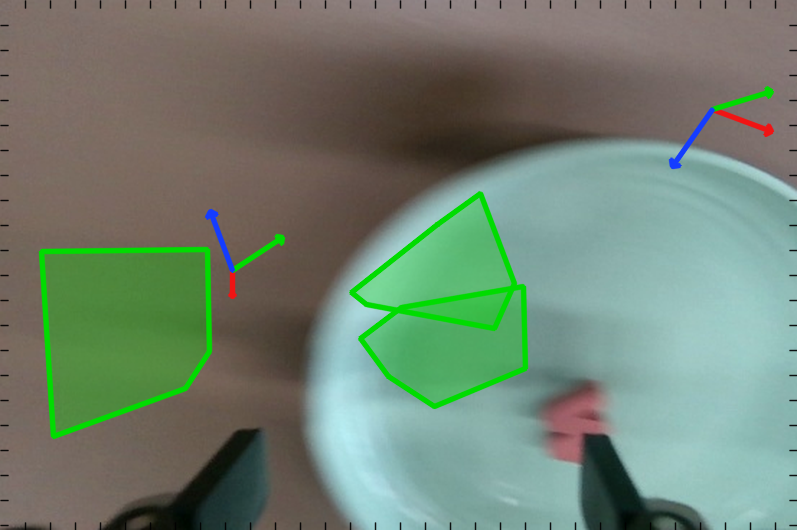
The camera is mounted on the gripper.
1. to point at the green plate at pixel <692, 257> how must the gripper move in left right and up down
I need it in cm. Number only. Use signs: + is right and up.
(+9.0, +5.2)
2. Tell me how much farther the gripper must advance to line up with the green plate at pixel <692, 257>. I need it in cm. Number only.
3.4
